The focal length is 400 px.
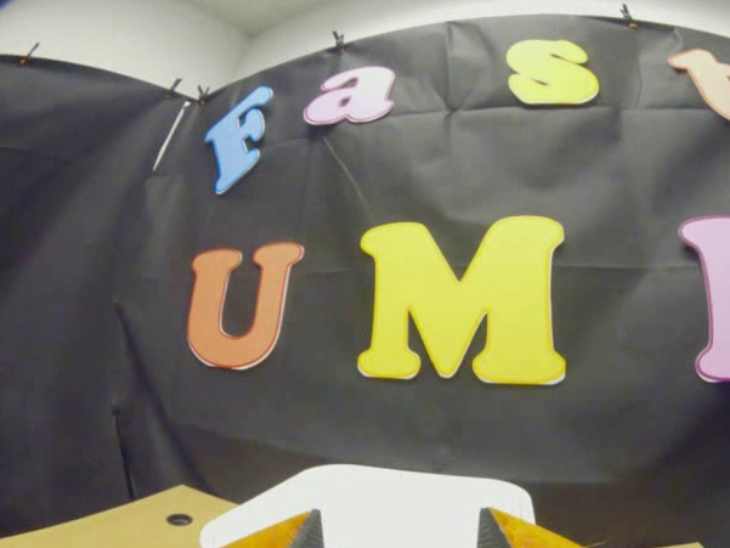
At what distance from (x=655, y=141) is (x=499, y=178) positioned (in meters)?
0.320

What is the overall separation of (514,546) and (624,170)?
69.0cm

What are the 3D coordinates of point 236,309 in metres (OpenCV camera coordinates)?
(-0.284, 0.078, 0.818)

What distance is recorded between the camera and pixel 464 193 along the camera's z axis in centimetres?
66.5

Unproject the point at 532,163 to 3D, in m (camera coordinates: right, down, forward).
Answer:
(0.289, -0.239, 0.627)

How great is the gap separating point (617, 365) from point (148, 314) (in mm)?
1078

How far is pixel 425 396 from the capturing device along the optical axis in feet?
1.954

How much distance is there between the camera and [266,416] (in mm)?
713

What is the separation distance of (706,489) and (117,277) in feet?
4.849

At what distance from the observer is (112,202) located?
3.227 ft

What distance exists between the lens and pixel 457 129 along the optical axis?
0.713 m

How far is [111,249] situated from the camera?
38.23 inches

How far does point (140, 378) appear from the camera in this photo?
0.897 metres

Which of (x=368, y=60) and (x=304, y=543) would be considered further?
(x=368, y=60)

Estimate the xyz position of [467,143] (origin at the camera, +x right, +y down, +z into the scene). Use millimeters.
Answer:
(185, -292, 693)

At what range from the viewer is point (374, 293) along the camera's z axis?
0.688 m

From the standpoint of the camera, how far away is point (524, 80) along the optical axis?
0.668 metres

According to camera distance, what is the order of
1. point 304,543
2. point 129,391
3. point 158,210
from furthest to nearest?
point 158,210 → point 129,391 → point 304,543

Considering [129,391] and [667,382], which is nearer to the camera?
[667,382]

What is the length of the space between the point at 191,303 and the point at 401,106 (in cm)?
71.1

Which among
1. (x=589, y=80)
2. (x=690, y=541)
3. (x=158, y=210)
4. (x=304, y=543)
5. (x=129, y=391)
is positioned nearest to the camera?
(x=304, y=543)

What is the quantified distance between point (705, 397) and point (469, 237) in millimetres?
489

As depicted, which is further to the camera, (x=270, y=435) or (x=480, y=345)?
(x=270, y=435)
